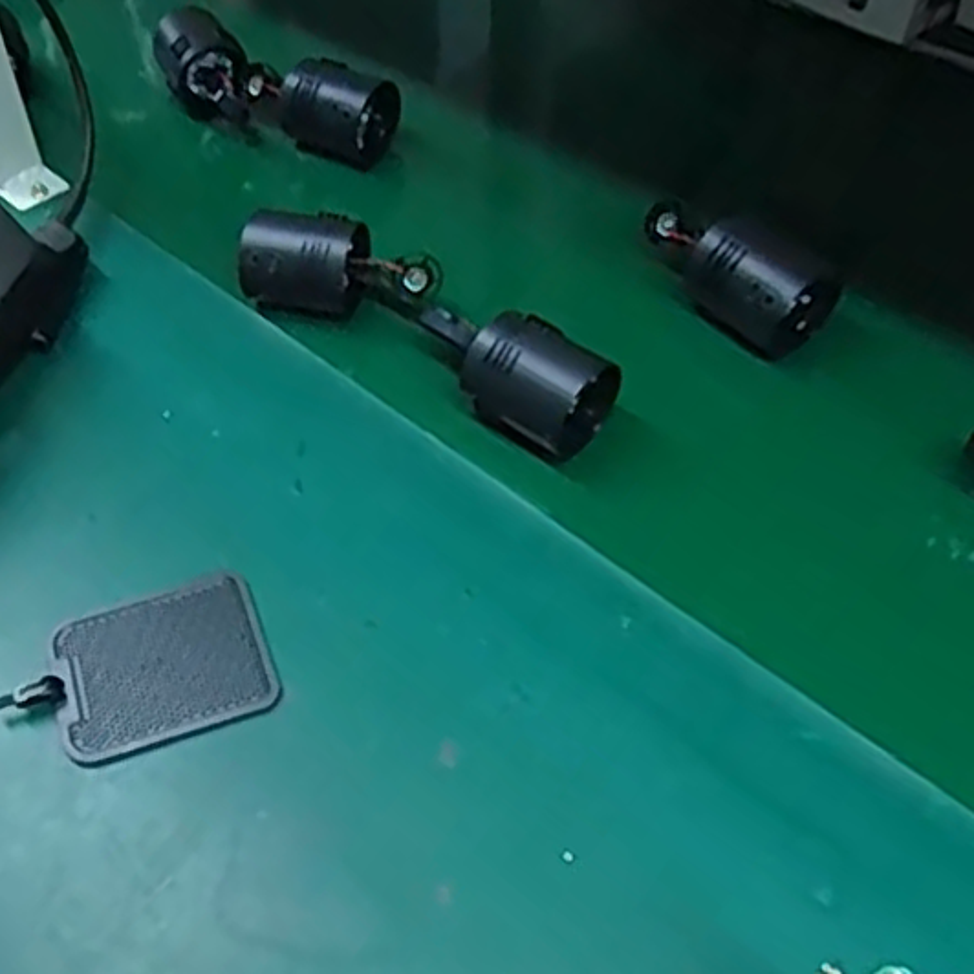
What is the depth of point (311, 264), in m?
0.640
